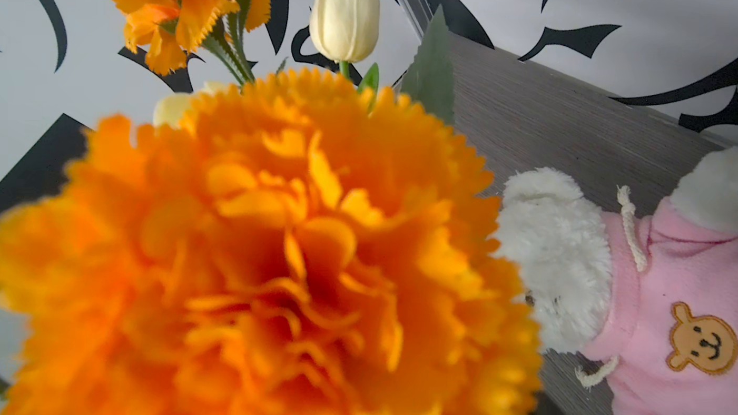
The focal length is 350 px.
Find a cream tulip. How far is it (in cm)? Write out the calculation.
Position in the image: (344, 10)
Endpoints: (312, 9), (379, 13)
Size in the image = sqrt((379 - 312)^2 + (13 - 9)^2) = 67 px
Physical size ≈ 3.3 cm
Distance from the camera = focal length * physical size / size in the image = 350 * 3.3 / 67 = 17.2 cm
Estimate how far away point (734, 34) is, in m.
0.267
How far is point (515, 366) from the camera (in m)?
0.055
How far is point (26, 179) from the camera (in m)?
0.458
